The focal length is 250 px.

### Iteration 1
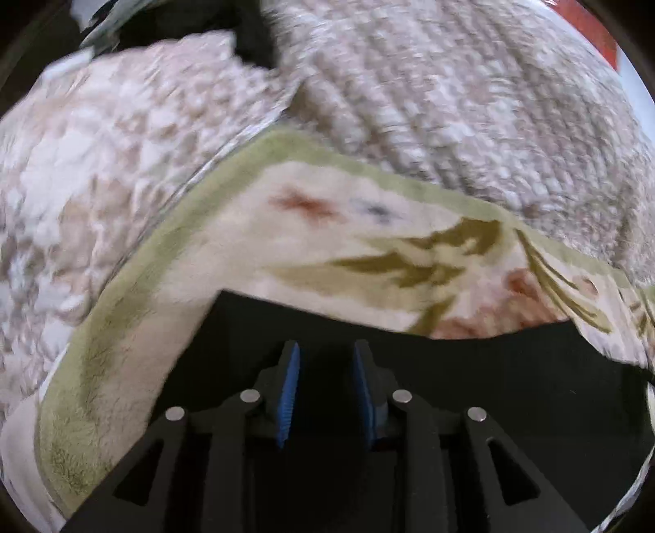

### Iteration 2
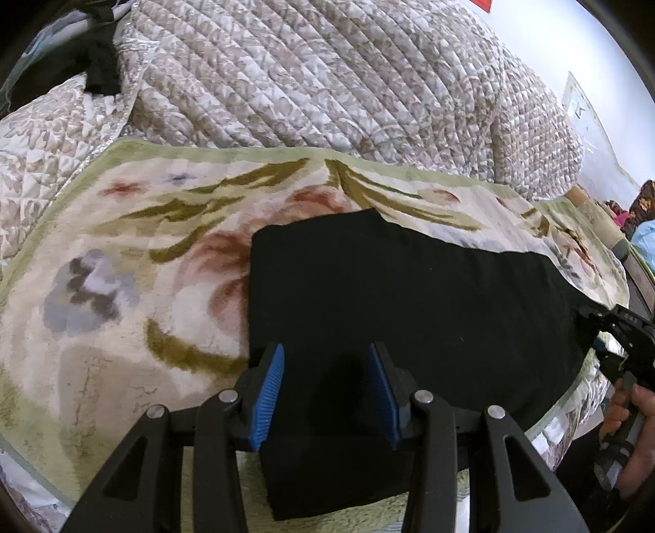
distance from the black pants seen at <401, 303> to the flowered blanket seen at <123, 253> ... 22.9 cm
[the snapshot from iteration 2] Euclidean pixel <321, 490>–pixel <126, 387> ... 11.7 cm
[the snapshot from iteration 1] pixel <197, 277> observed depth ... 14.2 cm
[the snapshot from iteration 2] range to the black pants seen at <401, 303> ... 17.4 cm
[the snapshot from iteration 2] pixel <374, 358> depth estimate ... 10.7 cm
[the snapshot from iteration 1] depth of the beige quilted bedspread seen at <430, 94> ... 28.0 cm
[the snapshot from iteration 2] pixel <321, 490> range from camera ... 9.0 cm
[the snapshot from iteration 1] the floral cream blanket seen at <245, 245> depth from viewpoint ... 16.7 cm
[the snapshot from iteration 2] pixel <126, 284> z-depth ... 14.7 cm
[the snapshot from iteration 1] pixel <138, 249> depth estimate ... 14.0 cm
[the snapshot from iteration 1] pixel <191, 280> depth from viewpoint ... 14.0 cm
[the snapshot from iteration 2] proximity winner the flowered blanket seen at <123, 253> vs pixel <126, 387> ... pixel <126, 387>
